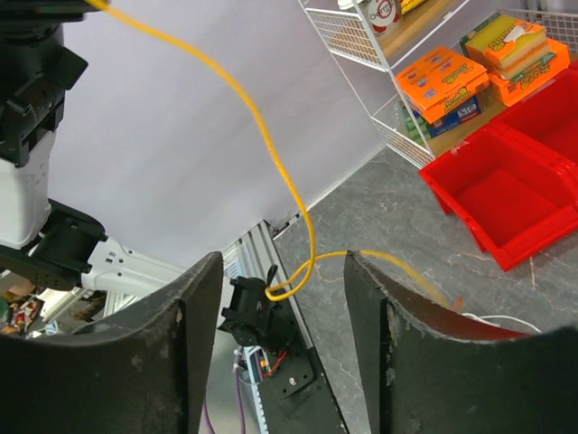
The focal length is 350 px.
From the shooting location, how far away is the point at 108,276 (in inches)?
17.32

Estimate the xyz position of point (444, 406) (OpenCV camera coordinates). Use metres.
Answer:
(0.028, 0.033, 0.062)

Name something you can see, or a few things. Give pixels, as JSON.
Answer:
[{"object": "single cable", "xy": [302, 212]}]

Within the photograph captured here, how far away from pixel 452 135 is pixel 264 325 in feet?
1.508

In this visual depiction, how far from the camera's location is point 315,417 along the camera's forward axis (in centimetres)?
48.8

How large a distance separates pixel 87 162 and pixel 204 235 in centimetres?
28.9

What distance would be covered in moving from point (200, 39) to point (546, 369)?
2.178ft

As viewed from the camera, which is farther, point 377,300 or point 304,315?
point 304,315

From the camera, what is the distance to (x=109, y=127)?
0.643 m

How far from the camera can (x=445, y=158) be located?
515mm

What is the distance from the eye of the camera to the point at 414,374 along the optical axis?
0.070 metres

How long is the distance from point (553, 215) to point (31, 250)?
2.005 feet

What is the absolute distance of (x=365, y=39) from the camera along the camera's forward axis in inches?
17.94

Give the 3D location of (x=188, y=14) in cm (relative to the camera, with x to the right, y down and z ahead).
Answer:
(-16.1, -33.0, 56.9)

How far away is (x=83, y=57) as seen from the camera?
570mm

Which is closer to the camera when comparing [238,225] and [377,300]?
[377,300]

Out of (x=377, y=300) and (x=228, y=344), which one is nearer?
(x=377, y=300)

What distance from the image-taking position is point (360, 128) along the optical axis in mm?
771
